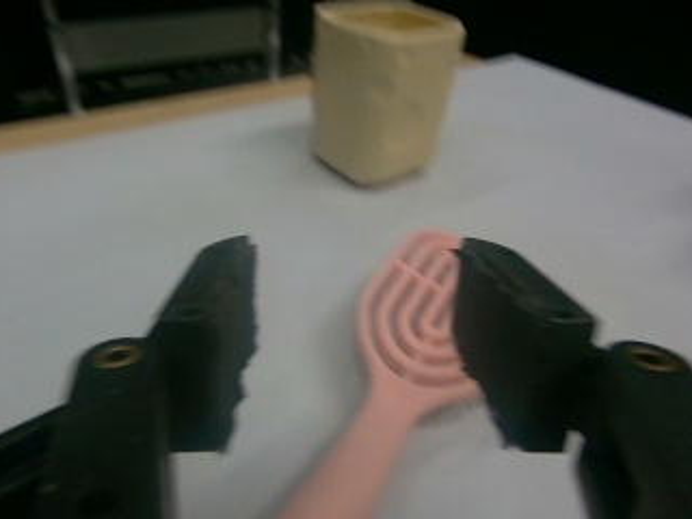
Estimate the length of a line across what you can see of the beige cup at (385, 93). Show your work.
Real span ~ 9.5 cm
Opposite edges: (315, 92), (447, 95)
Apparent span = sqrt((447 - 315)**2 + (95 - 92)**2) = 132 px
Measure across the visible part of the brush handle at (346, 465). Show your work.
Real span ~ 2.1 cm
Opposite edges: (329, 452), (379, 490)
Apparent span = sqrt((379 - 329)**2 + (490 - 452)**2) = 63 px
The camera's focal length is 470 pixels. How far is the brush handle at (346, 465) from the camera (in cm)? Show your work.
Distance from the camera = focal length * real span / apparent span = 470 * 2.1 / 63 = 15.7 cm
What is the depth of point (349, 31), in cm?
30.0
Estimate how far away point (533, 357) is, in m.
0.074
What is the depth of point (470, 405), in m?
0.219
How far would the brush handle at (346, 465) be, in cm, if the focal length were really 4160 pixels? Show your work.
Distance from the camera = focal length * real span / apparent span = 4160 * 2.1 / 63 = 138.7 cm
